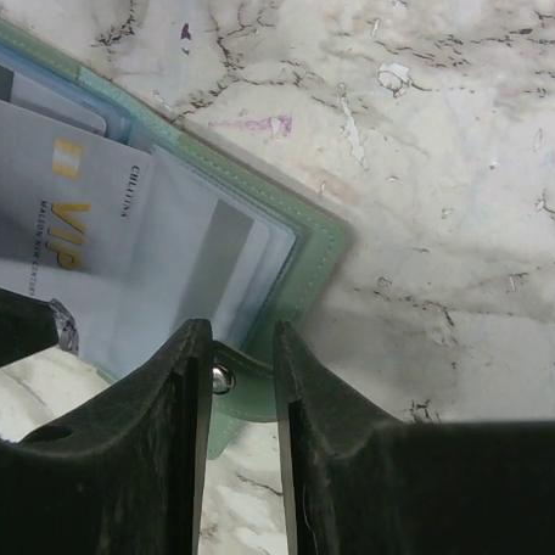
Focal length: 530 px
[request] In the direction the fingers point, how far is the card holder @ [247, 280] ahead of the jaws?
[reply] 23 millimetres
